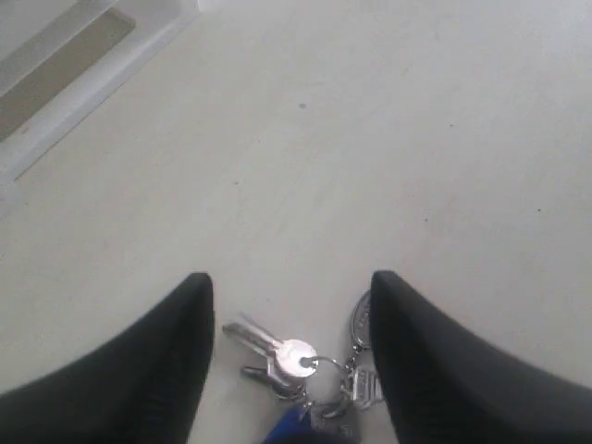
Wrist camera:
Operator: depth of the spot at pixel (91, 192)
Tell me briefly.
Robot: Around 11.9 inches.
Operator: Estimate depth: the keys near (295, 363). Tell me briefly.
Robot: Looks like 9.3 inches.
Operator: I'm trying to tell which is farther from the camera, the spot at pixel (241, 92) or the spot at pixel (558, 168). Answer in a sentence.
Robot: The spot at pixel (241, 92) is the more distant one.
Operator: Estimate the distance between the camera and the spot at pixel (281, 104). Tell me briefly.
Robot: Around 12.6 inches.
